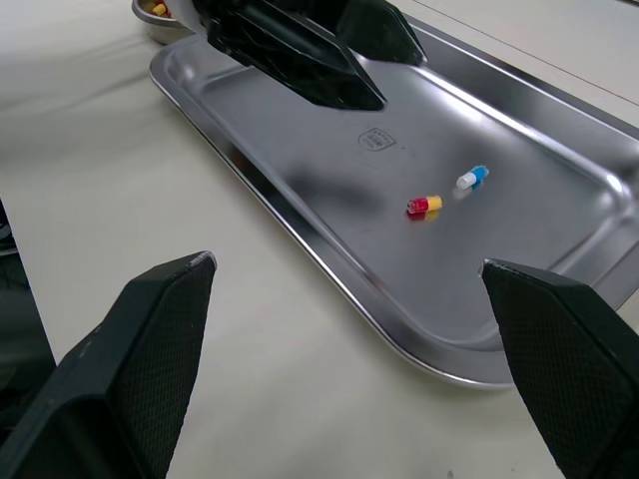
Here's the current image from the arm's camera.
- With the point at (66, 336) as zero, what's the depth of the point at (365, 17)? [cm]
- It's 3.9 cm deeper.
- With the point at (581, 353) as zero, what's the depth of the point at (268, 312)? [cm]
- It's 11.1 cm deeper.
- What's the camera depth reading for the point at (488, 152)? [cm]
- I'd say 25.1 cm.
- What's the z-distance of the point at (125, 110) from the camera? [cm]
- Somewhere near 27.4 cm.
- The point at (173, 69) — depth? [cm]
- Approximately 27.5 cm.
